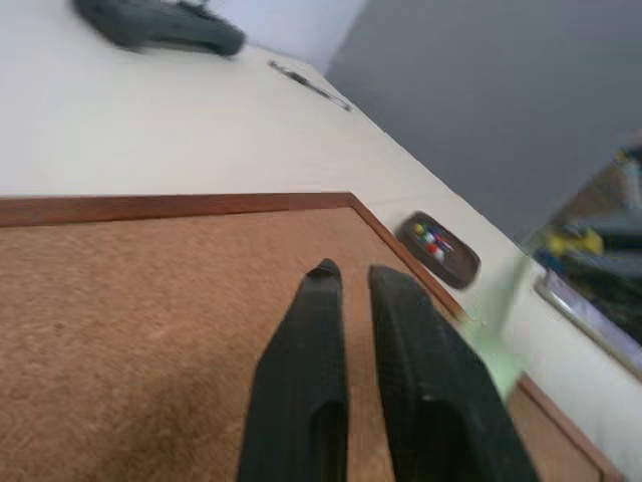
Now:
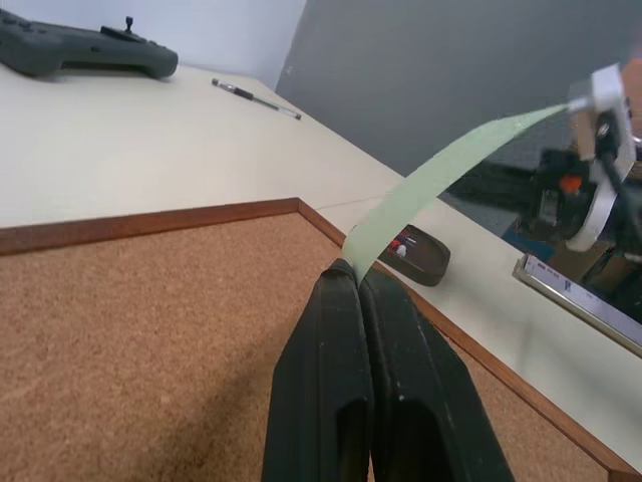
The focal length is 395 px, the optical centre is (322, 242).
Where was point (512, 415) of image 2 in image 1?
[524, 413]
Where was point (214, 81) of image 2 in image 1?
[272, 63]
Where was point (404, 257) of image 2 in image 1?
[440, 260]
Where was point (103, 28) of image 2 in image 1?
[182, 2]
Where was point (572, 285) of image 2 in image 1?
[588, 307]
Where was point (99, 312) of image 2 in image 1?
[205, 279]
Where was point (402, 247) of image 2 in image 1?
[439, 251]
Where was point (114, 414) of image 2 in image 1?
[225, 363]
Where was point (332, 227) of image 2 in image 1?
[380, 224]
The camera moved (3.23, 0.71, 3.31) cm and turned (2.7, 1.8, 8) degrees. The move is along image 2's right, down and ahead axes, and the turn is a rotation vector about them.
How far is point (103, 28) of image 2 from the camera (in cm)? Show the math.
Same point in image 1: (182, 2)
Lens distortion: small
With the camera's turn undone = (182, 2) rotated by (-2.7, -1.8, -8) degrees = (141, 46)
Disparity in x = 141 - 103 = 38 px
Pixels from centre = 141 - 322 = -181 px
Depth = (focal length * move right - pixels from centre * move ahead) / disparity = (395 * 3.23 - (-181) * 3.31) / 38 = (1275.85 - (-599.11)) / 38 = 1874.96 / 38 = 49.3 cm
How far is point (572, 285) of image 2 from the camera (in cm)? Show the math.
Same point in image 1: (588, 307)
Lens distortion: small
With the camera's turn undone = (588, 307) rotated by (-2.7, -1.8, -8) degrees = (580, 288)
Disparity in x = 580 - 572 = 8 px, too small to triangulate
Estimated depth ≈ 48.4 cm
